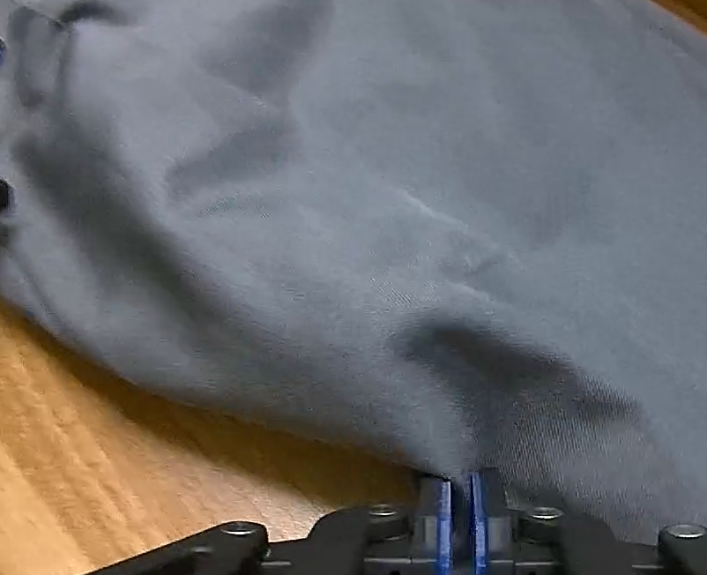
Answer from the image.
**Question:** How far is the spot at (46,376) from where the picture was taken?
**Answer:** 0.206 metres

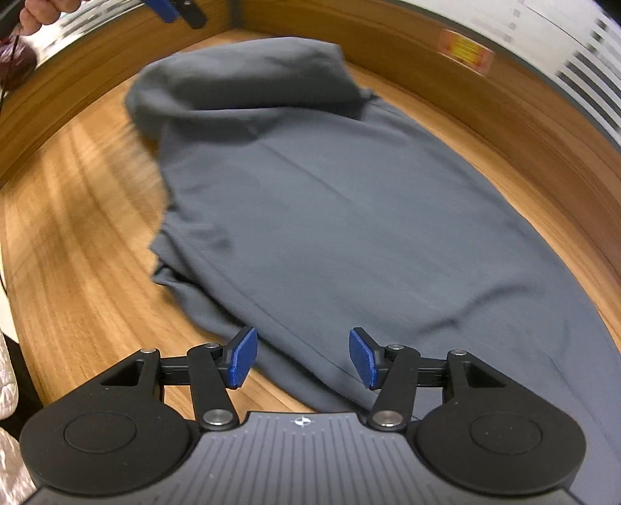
**Question:** How far is the spot at (173,371) from where the picture was taken?
**Answer:** 0.080 metres

